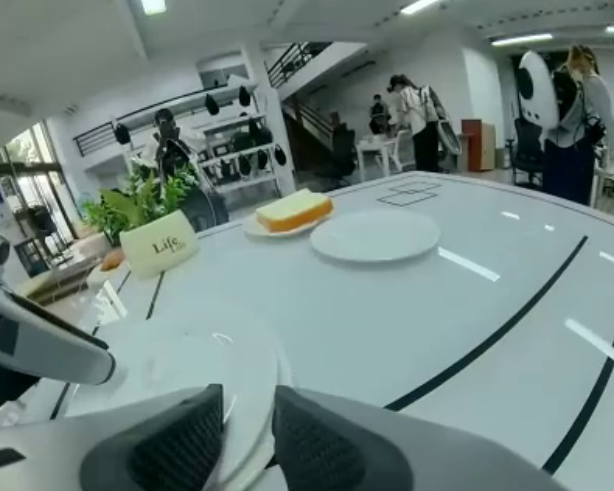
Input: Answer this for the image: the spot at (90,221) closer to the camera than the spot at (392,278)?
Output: no
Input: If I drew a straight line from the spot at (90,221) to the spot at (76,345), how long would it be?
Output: approx 29.7 cm
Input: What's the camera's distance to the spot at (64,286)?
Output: The spot at (64,286) sits about 220.4 cm away.
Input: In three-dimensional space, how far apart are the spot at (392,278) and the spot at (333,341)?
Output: approx 9.0 cm
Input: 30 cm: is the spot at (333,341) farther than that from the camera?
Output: no
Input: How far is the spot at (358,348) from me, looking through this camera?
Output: It's about 14.5 cm away.
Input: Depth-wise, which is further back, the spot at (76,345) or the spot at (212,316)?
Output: Farther: the spot at (212,316)
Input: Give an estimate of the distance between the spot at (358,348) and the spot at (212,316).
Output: Around 12.9 cm, point to point.
